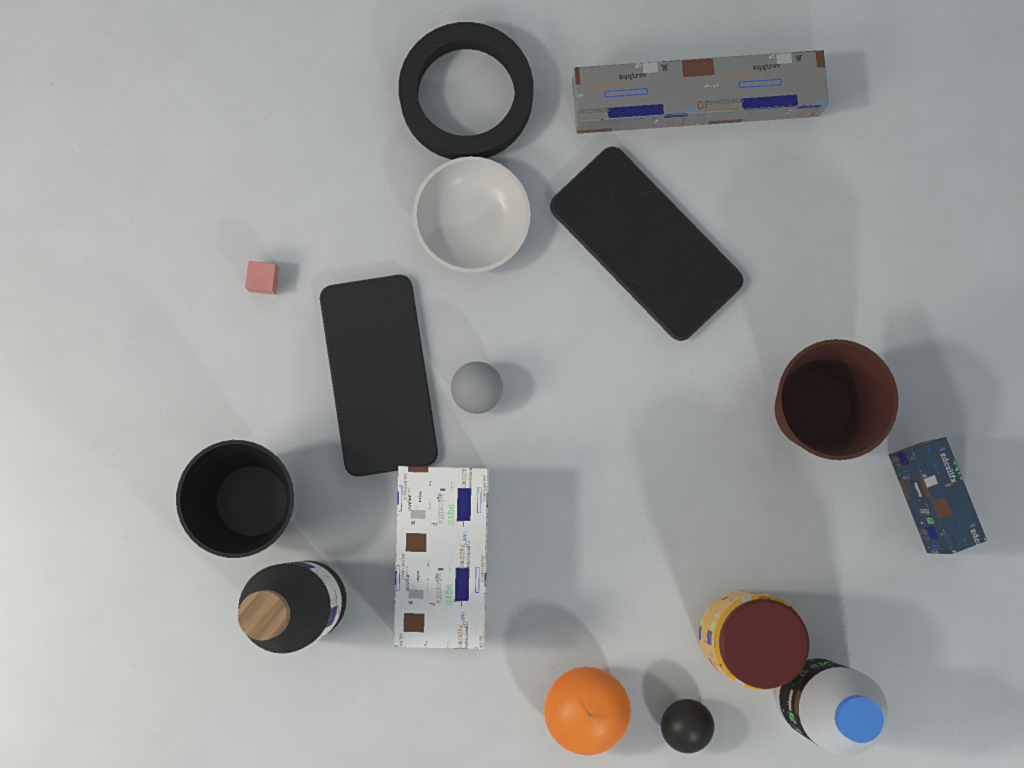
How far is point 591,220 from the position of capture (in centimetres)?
120.9

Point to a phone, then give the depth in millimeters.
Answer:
(378, 375), 1196 millimeters

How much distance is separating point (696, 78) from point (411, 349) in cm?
30.1

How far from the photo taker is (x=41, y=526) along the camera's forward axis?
1.190 metres

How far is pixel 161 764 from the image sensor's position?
117.4 centimetres

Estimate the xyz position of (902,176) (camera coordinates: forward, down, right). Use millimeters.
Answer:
(1224, -163, 307)

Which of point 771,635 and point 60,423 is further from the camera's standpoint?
point 60,423

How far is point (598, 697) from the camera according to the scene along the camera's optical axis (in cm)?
112.6

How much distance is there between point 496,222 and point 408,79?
0.424 feet

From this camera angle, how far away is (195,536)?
111.3 centimetres

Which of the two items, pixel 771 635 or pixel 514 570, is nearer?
pixel 771 635

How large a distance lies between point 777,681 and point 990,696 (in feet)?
0.695

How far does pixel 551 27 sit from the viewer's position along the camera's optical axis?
4.044 ft

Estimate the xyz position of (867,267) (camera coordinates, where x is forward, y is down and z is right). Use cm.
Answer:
(121.7, -9.1, 27.8)

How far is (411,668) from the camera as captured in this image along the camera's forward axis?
1.183 m

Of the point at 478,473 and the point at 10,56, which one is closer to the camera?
the point at 478,473

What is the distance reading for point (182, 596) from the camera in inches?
46.71

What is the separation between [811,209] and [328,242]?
37.9 cm
